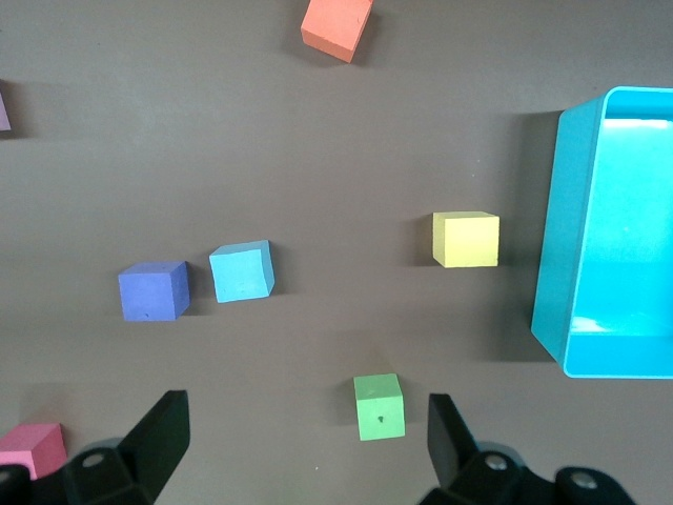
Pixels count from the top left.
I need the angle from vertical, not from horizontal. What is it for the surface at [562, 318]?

4°

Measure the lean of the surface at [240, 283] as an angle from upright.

88°

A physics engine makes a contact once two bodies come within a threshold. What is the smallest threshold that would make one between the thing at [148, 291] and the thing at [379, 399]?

24 centimeters

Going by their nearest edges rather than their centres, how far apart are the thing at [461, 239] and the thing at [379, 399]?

17 centimeters

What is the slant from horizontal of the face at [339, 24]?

2°

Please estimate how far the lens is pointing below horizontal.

78°

